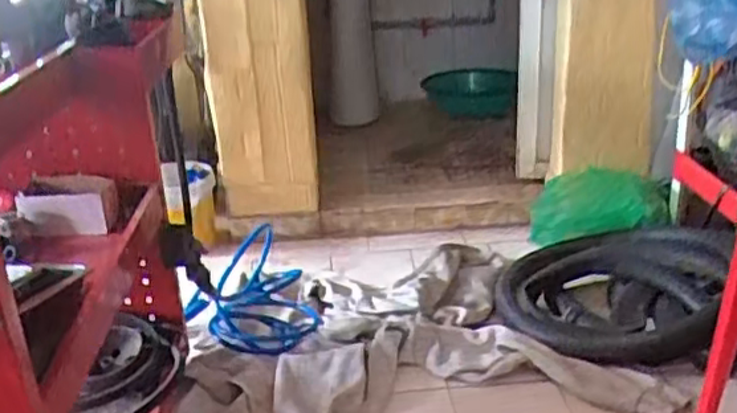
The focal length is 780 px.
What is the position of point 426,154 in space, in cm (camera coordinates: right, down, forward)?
(19.8, -18.0, 267.5)

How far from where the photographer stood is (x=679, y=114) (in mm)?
1960

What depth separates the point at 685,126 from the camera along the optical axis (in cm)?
192.3

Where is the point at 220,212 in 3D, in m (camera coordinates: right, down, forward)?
(-0.438, 0.018, 2.306)

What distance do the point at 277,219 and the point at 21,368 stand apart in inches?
56.23

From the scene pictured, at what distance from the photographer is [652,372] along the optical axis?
4.751ft

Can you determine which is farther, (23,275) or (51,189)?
(51,189)

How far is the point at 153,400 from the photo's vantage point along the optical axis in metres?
1.348

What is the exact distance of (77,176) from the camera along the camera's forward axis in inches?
54.70

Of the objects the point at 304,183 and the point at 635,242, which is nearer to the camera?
the point at 635,242

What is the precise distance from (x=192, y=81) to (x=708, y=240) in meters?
1.792

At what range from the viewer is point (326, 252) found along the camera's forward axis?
206.9 cm

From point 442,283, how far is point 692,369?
54.9 cm

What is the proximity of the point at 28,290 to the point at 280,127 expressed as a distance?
1053mm

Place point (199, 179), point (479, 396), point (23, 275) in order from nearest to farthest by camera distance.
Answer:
point (23, 275)
point (479, 396)
point (199, 179)

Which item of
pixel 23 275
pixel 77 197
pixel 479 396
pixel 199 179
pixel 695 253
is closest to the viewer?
pixel 23 275

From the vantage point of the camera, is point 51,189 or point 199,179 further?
point 199,179

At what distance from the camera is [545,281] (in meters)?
1.768

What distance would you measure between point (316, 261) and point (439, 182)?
54.8 cm

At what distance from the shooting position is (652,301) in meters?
1.620

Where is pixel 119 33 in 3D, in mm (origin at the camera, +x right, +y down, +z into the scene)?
(-372, -259, 1163)

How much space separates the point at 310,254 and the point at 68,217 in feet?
2.608

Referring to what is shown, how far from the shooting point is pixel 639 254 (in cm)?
182.0
